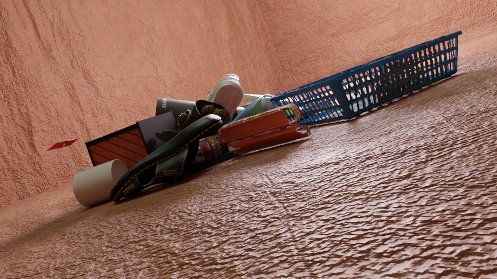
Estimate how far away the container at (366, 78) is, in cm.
93.6
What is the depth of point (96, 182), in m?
0.891
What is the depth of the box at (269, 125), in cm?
80.1
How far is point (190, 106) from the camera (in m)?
1.098
